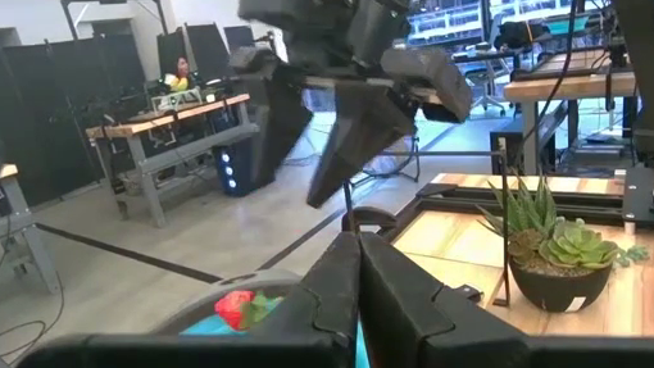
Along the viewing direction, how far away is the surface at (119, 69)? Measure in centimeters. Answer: 413.6 cm
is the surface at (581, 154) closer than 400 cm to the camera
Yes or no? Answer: Yes
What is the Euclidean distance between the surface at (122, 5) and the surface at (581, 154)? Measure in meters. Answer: 4.379 m
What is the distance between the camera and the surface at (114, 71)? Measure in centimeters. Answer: 410.9 cm
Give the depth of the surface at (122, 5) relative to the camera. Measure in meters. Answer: 4.232 m
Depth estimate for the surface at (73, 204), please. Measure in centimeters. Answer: 420.7 cm
